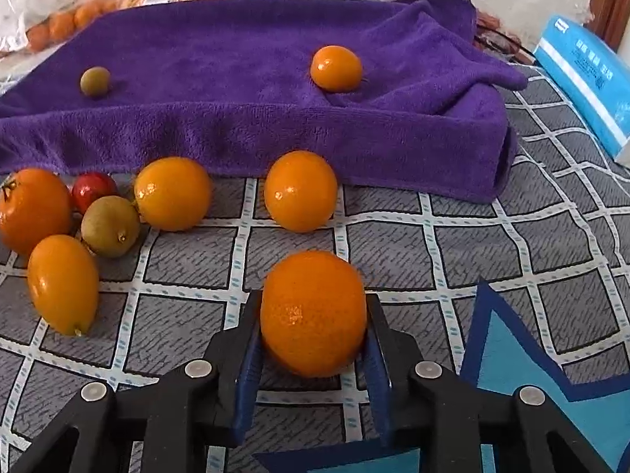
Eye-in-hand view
Sorting by position in the frame with the lowest in the image listed first, which of the smaller orange seen at (336, 70) or the small orange seen at (301, 188) comes first?
the small orange

Zoomed in at the top of this image and scrolling down, which of the smaller orange seen at (336, 70) or the small orange seen at (301, 188) comes into view first?
the smaller orange

If the camera focused exactly on the smaller orange seen at (336, 70), would the small orange seen at (301, 188) be blurred because it lies in front of the focus or behind the focus?
in front of the focus

